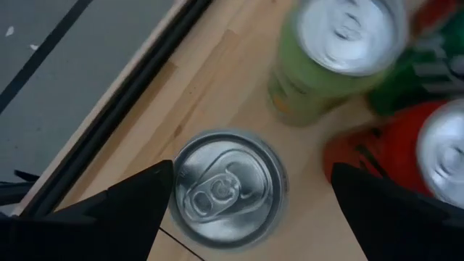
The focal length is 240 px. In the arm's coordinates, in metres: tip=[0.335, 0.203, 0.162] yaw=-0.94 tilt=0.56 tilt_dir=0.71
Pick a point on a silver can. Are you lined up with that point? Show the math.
Silver can: at (228, 190)
Going straight down, the gripper lands at: (255, 173)
Offset right in the image ≈ -0.012 m
Offset up in the image ≈ -0.008 m
Image right, in the arm's axes = (cos(yaw), sin(yaw)) = (cos(-0.94), sin(-0.94)) = (0.590, -0.808)
Image up, in the arm's axes = (-sin(yaw), cos(yaw)) = (0.808, 0.590)
Move = offset right × image right + offset up × image up = -0.012 × (0.590, -0.808) + (-0.008) × (0.808, 0.590) = (-0.014, 0.005) m
New position = tip + move = (0.335, 0.203) + (-0.014, 0.005) = (0.321, 0.208) m
Distance to move = √((-0.014)² + 0.005²) = 0.015 m
Lined up (within 0.02 m)? 0.015 < 0.02, so yes
